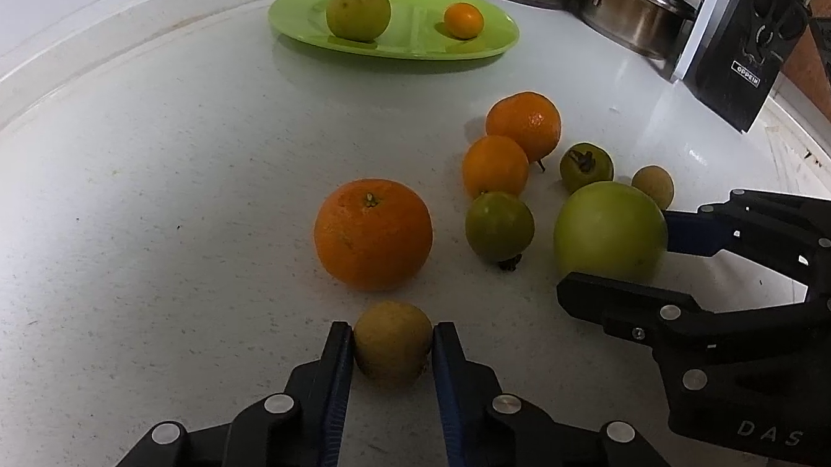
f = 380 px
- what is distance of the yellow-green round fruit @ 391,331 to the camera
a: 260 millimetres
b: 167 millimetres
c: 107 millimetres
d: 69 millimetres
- c
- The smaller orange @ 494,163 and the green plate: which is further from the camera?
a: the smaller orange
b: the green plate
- b
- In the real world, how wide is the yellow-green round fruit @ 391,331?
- 22 millimetres
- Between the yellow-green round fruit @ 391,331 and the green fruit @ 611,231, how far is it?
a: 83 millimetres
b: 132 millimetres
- a
